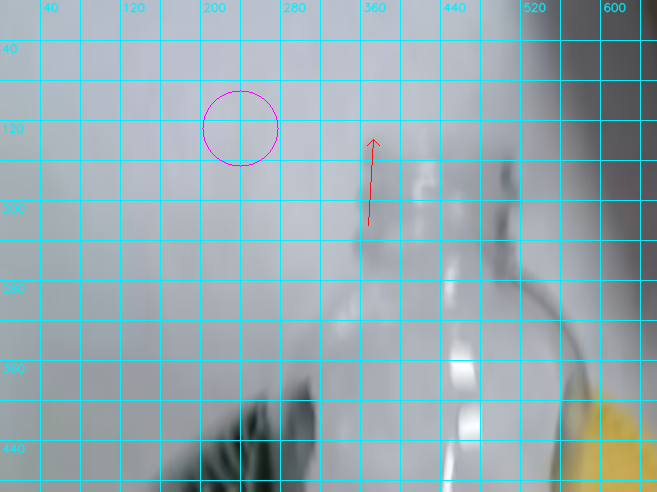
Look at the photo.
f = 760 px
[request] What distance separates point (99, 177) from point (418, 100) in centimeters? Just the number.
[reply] 10.4
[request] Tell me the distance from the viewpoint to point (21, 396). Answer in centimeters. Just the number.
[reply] 24.3
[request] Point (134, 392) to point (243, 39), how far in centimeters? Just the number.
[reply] 11.4
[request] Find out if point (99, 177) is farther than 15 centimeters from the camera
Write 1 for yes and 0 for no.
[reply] 1
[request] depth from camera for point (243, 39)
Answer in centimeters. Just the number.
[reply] 24.7
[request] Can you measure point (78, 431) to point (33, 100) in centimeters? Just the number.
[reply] 10.9
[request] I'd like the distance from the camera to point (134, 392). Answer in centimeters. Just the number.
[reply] 23.3
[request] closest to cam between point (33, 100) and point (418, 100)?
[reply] point (418, 100)
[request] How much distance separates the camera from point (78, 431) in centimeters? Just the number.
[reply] 23.5
